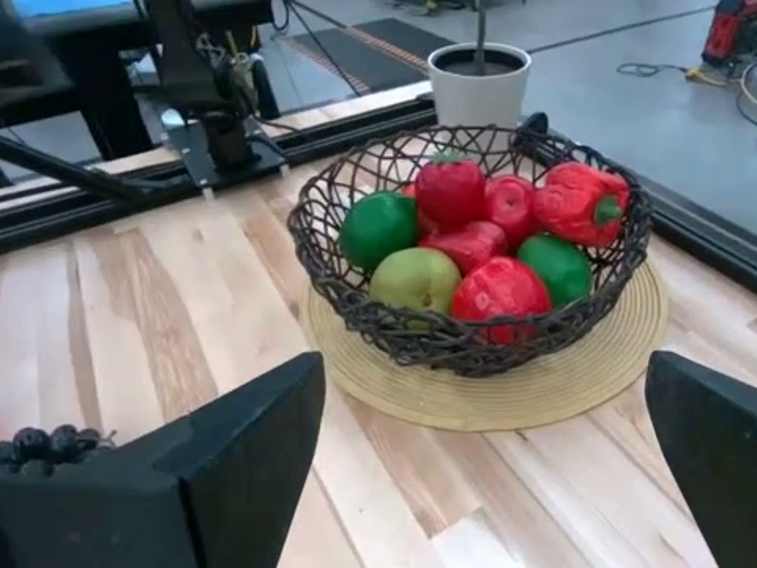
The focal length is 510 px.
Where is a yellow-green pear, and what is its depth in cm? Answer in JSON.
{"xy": [415, 281], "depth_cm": 42.6}
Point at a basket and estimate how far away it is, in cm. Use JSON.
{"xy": [466, 237], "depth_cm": 46.5}
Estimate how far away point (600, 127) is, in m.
2.787
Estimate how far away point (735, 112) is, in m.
2.899
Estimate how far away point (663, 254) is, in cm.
56.7
